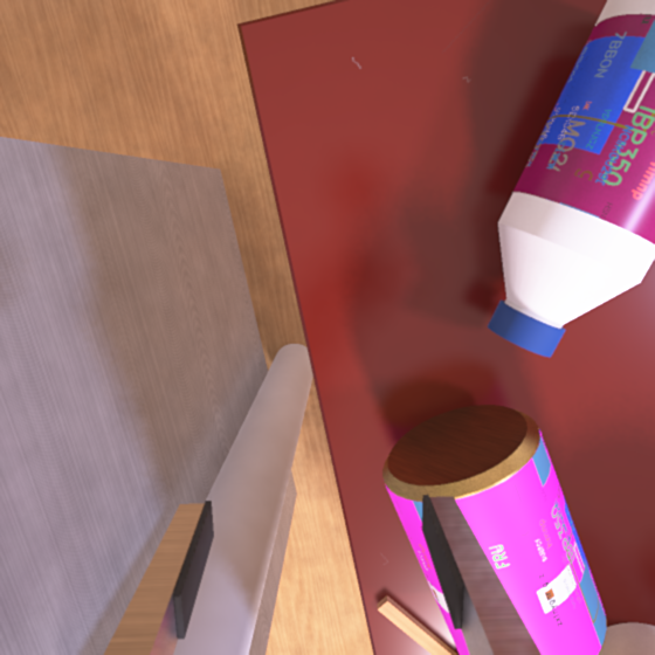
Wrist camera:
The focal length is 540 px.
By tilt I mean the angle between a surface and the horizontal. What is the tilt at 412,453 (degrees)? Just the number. 90
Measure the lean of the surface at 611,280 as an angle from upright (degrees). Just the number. 51
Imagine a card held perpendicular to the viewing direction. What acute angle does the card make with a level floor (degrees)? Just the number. 15
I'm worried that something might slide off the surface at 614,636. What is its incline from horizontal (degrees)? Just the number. 83
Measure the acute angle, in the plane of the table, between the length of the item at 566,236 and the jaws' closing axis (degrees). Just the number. 67
